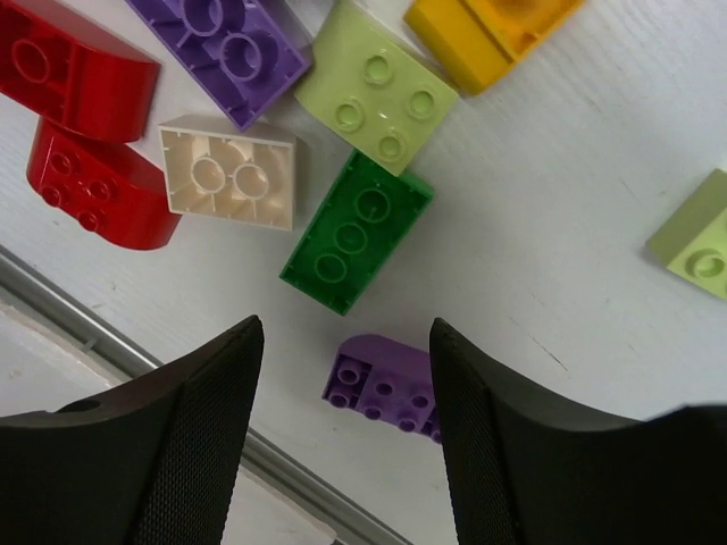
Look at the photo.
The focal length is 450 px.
One statement says the yellow lego near 478,39 is right of the image centre; another says it is left. Which should be rejected, the second or the first?
the second
Splitting the image with a vertical line between the glossy square green lego near 367,85 and the yellow lego near 478,39, is the yellow lego near 478,39 in the left or right part?
right
